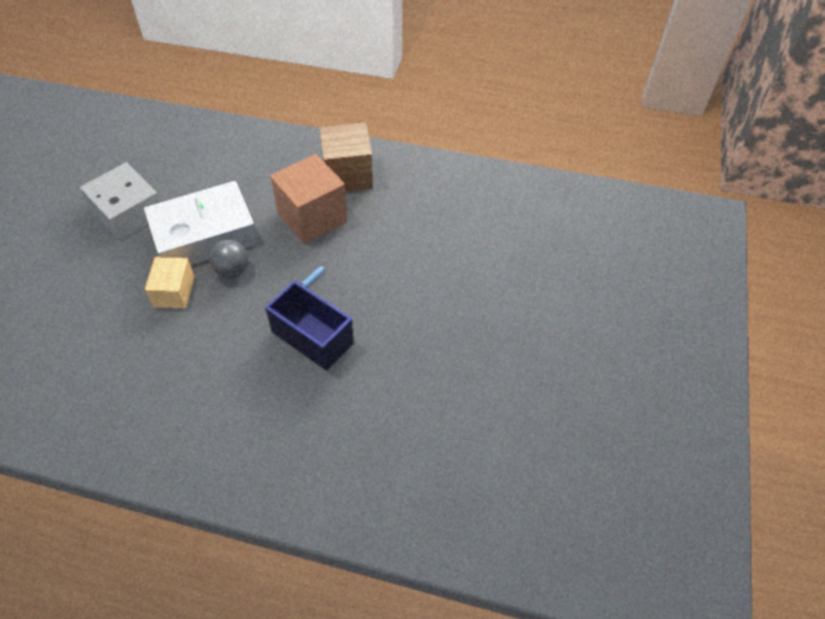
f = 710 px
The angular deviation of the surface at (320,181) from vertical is 90 deg.
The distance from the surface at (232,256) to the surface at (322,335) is 134 mm.
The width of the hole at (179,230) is 24 mm.
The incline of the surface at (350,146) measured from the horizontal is 0 deg.
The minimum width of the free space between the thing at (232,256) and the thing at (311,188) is 66 mm.
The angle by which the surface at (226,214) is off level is 0 deg.
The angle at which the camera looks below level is 54 deg.
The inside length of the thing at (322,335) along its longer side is 75 mm.
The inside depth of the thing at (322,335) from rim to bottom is 44 mm.
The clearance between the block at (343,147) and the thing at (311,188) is 6 mm.
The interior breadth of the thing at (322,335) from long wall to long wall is 40 mm.
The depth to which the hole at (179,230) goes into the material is 8 mm.
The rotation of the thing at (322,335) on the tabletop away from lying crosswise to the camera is 37 deg.
